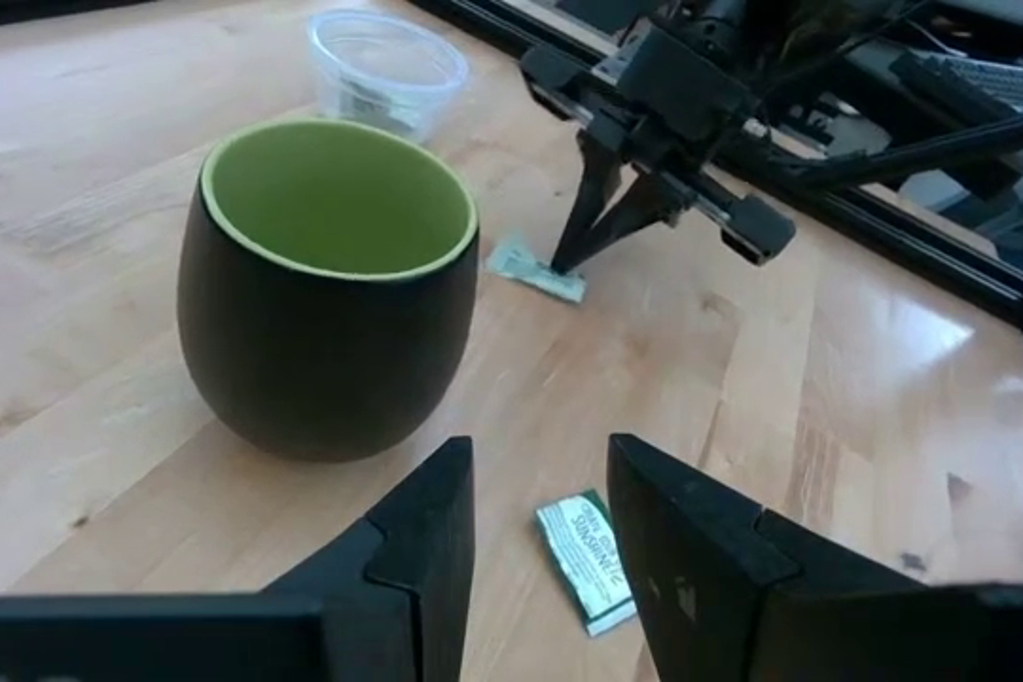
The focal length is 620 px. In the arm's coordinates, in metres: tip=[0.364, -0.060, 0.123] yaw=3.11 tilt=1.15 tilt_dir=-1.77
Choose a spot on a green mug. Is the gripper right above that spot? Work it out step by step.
Green mug: pixel (330, 252)
Spot straight below the gripper: (373, 673)
Offset right in the picture ~ -0.046 m
Offset up in the picture ~ 0.131 m
Picture right, in the arm's axes = (cos(yaw), sin(yaw)) = (cos(3.11), sin(3.11)) = (-1.000, 0.032)
Picture up, in the arm's axes = (-sin(yaw), cos(yaw)) = (-0.032, -1.000)
Move = offset right * picture right + offset up * picture up = -0.046 * (-1.000, 0.032) + 0.131 * (-0.032, -1.000) = (0.042, -0.132) m
New position = tip + move = (0.364, -0.060) + (0.042, -0.132) = (0.406, -0.192) m
Distance to move = sqrt(0.042**2 + (-0.132)**2) = 0.139 m
Lined up (within 0.02 m)? 0.139 >= 0.02, so no
